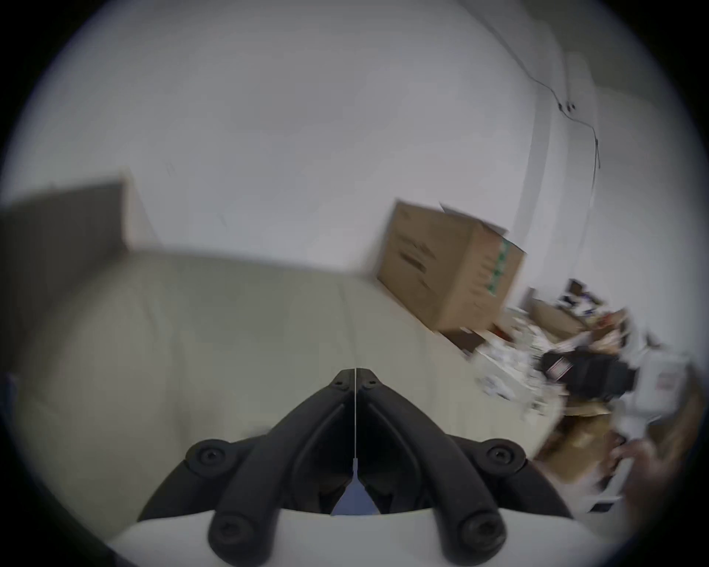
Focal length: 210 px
Of the pair pixel (236, 135) and pixel (521, 399), the one farther out is pixel (236, 135).
Pixel (187, 317) lies at roughly 48.6 cm from the camera.
Measured from the camera, pixel (479, 434) is 37.9 cm away.
The camera sees pixel (186, 382) at a depth of 31.6 cm.
In camera coordinates, pixel (352, 293) has a depth of 101.6 cm.
Pixel (360, 253) appears at a camera distance of 125.5 cm.
distance from pixel (479, 434) to pixel (352, 293) is roughly 78.8 cm
